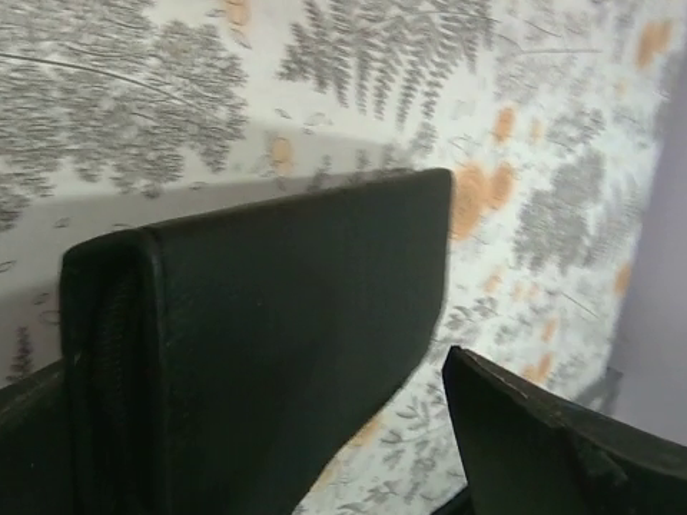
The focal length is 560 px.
[INFO] range to the point at 454,95: 31 cm
[INFO] more distant of the point at 26,62 / the point at 202,186: the point at 202,186
[INFO] distant one of the point at 0,218, the point at 567,392: the point at 567,392
[INFO] the point at 50,67 depth from viewpoint: 15 cm
